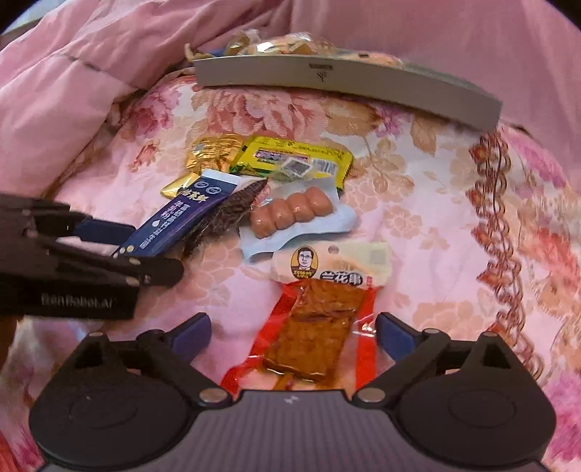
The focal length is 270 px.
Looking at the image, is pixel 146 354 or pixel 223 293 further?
pixel 223 293

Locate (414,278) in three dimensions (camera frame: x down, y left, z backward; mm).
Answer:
(18, -83, -170)

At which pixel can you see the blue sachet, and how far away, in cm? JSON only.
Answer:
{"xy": [182, 222], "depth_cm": 18.0}

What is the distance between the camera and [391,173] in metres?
0.239

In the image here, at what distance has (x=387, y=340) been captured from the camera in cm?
11.2

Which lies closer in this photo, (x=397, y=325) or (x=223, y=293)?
(x=397, y=325)

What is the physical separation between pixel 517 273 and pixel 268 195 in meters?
0.221

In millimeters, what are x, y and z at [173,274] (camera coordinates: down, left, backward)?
(13, 74, -155)

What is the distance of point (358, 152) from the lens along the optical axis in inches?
9.91

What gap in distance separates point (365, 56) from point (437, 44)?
305 mm

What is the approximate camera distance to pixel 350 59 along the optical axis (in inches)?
8.04

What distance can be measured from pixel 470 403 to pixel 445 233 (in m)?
0.180

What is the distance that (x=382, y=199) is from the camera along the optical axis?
222mm

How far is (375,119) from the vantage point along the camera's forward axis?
9.37 inches

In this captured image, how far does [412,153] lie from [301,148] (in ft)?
0.366

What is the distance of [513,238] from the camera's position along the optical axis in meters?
0.192

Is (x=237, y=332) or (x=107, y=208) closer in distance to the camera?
(x=237, y=332)

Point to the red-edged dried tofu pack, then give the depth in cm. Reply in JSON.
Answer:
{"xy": [319, 326], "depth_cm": 12.7}

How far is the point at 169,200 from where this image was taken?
225 millimetres
